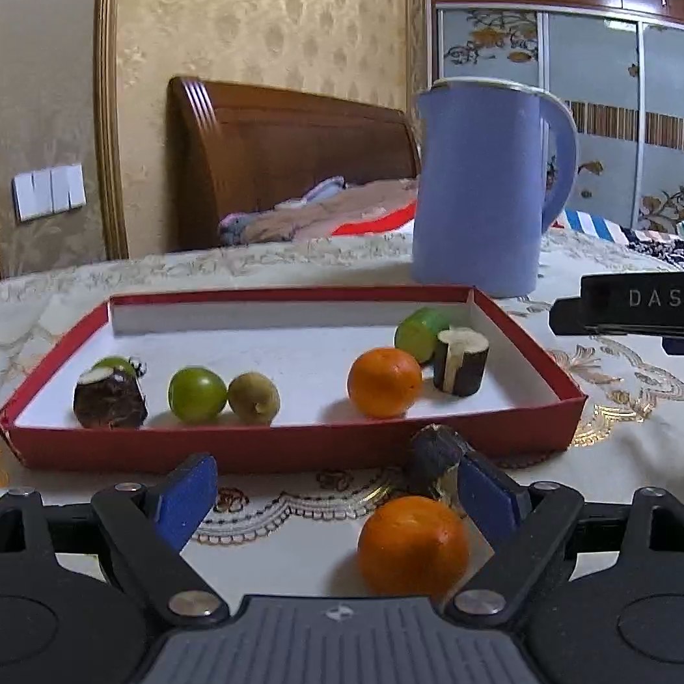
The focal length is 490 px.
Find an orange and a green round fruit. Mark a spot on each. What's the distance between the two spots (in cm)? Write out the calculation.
Orange: pixel (413, 546), depth ≈ 14.4 cm
Green round fruit: pixel (196, 390), depth ≈ 26.2 cm
Gap across the image ≈ 10.9 cm
Depth gap = 26.2 − 14.4 = 11.8 cm
Total distance = √(gap across the image² + depth gap²) = √(10.9² + 11.8²) = 16.1 cm
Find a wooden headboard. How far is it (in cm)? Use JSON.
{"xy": [258, 146], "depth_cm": 137.7}
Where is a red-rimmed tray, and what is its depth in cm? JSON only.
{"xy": [304, 337], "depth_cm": 38.6}
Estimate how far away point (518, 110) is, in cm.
43.7
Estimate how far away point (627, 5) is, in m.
2.397
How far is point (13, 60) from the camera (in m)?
0.671
